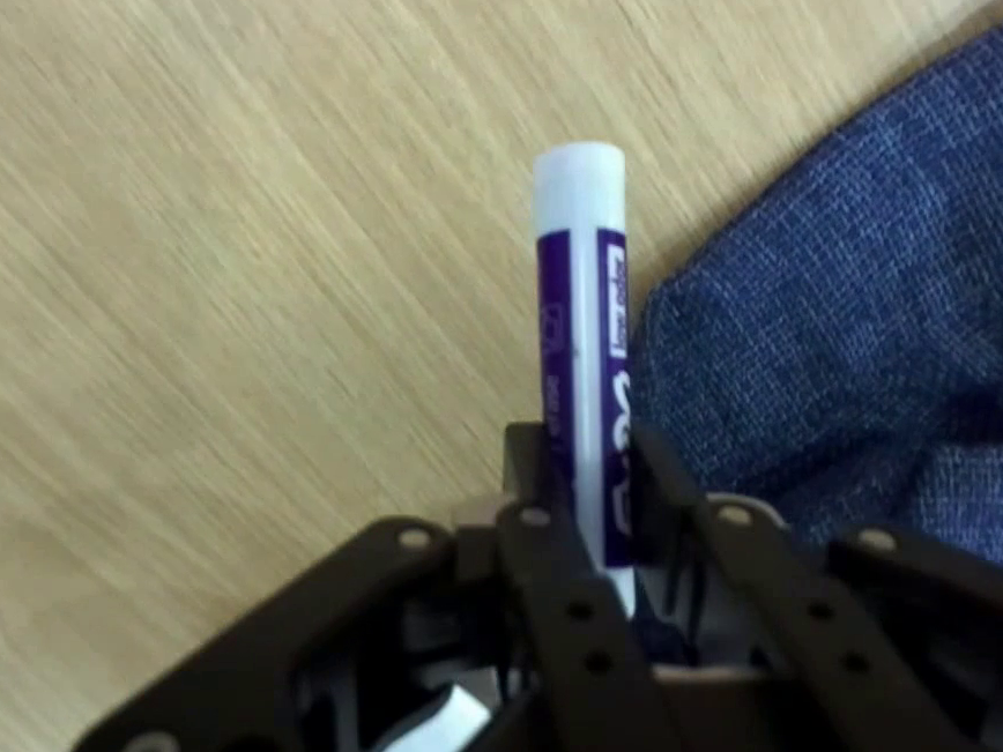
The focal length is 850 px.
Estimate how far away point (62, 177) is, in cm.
26.0
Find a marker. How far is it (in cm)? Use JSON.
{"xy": [587, 317], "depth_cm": 15.8}
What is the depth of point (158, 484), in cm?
29.2
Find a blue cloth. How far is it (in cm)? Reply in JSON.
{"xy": [896, 259], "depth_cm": 27.7}
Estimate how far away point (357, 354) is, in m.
0.281
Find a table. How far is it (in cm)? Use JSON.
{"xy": [86, 259], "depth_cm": 26.8}
